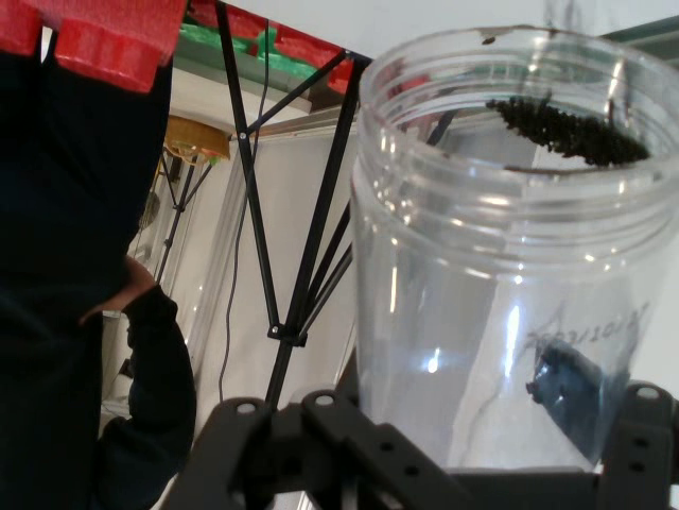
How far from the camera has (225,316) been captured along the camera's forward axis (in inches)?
103.75

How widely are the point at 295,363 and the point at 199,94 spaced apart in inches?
27.66

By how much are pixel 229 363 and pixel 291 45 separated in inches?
65.71

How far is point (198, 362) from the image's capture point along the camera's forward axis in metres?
2.92

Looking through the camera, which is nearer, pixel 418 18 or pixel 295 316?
pixel 418 18

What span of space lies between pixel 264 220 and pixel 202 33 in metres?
1.27

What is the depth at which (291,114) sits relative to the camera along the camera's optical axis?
1415 mm

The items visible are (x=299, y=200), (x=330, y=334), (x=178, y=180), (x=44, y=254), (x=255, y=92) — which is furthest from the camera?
(x=178, y=180)

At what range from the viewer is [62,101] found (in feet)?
3.09

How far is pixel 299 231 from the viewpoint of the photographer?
2019mm

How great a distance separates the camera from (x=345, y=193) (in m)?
1.66

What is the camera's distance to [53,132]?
0.94 m

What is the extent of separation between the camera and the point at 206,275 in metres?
3.08

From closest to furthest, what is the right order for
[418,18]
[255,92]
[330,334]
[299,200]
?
[418,18]
[255,92]
[330,334]
[299,200]

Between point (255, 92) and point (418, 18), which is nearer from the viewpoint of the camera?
point (418, 18)

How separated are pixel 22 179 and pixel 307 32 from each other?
18.37 inches

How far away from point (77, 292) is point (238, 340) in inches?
58.19

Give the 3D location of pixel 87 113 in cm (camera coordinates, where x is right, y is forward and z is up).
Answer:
(-37.2, 95.7, 21.0)

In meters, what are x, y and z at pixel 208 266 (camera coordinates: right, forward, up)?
(-0.629, 3.081, -0.054)

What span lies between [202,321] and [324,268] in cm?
208.4

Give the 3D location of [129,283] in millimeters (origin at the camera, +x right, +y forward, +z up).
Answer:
(-347, 1069, -47)

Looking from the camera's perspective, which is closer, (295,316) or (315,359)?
(295,316)

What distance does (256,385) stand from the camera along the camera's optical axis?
2.16 metres
